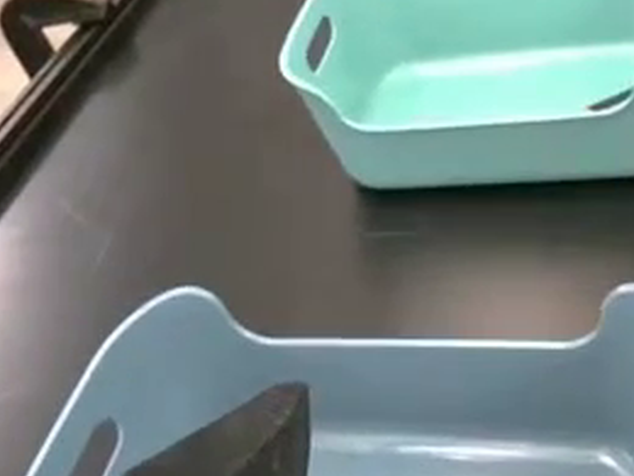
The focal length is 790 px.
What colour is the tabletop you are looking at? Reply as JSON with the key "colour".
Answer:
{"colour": "black"}
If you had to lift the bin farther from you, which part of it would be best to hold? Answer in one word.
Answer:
Handle
Does point x=340, y=30 fall at a range of less than 28 centimeters from the camera?
Answer:
no
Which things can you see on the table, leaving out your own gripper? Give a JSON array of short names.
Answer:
["mint-green bin", "blue-grey bin"]
Relative to the camera, is point x=591, y=406 nearer than the teal bin seen at x=508, y=10?
Answer:
yes
